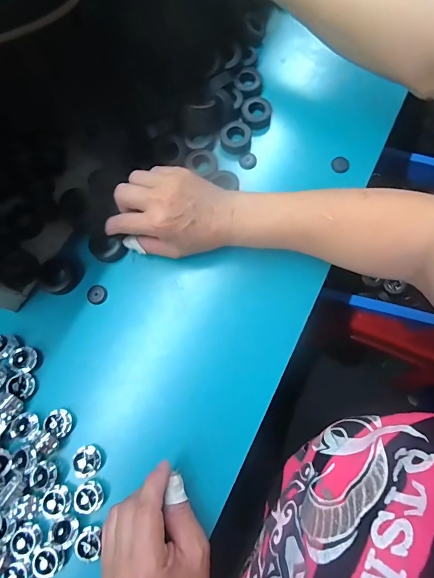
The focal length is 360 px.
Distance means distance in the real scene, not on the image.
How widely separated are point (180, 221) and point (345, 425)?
8.98 inches

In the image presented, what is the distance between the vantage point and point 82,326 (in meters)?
0.378

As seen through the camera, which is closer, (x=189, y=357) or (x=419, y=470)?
(x=419, y=470)

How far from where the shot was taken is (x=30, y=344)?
14.75 inches

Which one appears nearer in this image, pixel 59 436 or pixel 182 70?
pixel 59 436

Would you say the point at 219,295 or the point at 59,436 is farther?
the point at 219,295

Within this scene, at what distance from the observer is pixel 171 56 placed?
407 millimetres

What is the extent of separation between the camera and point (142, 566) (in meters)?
0.257

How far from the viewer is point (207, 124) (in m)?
0.414

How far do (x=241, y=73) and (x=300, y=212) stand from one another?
24.2cm

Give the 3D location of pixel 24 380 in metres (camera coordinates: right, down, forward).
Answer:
(-0.188, 0.090, 0.359)

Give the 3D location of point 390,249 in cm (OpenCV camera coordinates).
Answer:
(14.7, -3.4, 29.5)

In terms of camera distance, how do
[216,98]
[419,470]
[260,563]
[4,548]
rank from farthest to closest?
[216,98]
[4,548]
[260,563]
[419,470]

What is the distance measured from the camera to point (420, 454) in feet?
0.702

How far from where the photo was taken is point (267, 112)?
42.4 cm

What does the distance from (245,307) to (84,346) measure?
6.84 inches

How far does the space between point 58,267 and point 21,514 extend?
23.1 cm

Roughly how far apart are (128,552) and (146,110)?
425 millimetres

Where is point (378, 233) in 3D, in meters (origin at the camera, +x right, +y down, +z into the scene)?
(0.136, -0.047, 0.294)

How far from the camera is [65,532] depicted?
0.323m

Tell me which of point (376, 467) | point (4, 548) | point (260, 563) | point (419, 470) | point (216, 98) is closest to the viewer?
point (419, 470)

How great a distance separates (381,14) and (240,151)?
7.51 inches

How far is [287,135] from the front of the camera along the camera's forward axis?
0.574 m
